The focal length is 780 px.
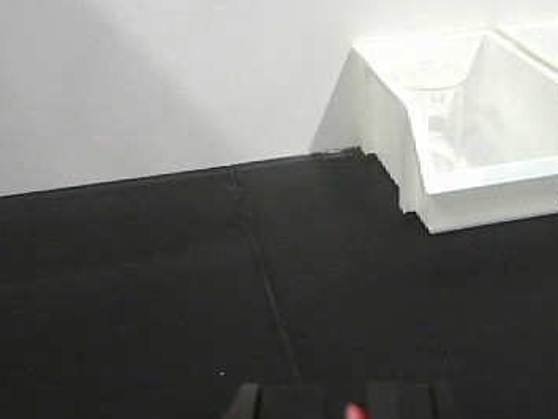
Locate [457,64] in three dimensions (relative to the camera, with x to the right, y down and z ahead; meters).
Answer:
(0.189, -0.155, 0.821)

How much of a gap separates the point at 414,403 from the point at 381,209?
0.628m

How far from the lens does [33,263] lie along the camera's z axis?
0.693 meters

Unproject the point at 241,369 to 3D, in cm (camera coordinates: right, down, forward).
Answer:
(-2.6, 11.1, 54.2)

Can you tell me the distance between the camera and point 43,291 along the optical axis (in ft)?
2.134

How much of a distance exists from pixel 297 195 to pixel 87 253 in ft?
0.668

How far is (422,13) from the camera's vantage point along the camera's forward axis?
31.72 inches

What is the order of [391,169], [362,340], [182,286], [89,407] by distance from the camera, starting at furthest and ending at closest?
1. [391,169]
2. [182,286]
3. [362,340]
4. [89,407]

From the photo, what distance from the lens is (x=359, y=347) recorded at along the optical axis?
1.809ft

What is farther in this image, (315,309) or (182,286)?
(182,286)

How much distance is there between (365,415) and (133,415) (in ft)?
1.434

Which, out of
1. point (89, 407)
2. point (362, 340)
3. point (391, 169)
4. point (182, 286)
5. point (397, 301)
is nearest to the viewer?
point (89, 407)

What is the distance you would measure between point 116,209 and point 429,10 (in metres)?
0.375

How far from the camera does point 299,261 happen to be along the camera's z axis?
660 mm

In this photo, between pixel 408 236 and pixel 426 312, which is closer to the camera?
pixel 426 312

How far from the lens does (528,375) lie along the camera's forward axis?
509mm

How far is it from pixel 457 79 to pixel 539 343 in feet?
1.211

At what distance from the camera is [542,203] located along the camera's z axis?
26.90 inches

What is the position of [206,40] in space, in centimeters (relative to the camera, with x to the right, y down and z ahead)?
(-7.0, -16.5, 77.8)

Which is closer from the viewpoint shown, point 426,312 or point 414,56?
point 426,312

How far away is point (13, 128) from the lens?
0.783 m

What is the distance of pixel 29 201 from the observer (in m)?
0.795

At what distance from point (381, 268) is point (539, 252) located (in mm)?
135
